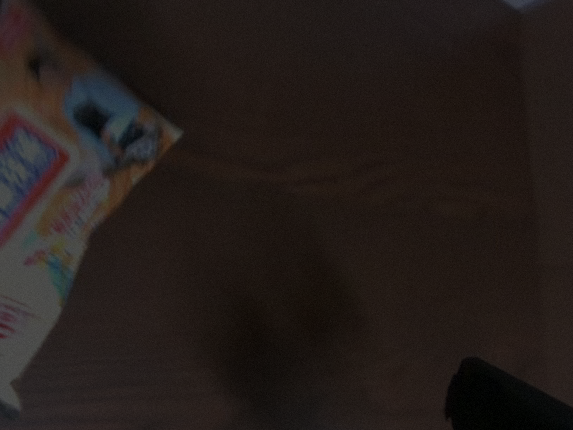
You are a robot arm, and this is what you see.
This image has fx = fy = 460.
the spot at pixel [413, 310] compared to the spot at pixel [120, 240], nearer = spot at pixel [120, 240]
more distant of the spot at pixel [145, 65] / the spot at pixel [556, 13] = spot at pixel [556, 13]
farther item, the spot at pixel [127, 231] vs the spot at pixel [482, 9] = spot at pixel [482, 9]
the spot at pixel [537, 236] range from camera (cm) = 70.8
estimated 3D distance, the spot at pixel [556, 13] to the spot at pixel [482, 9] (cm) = 11.4
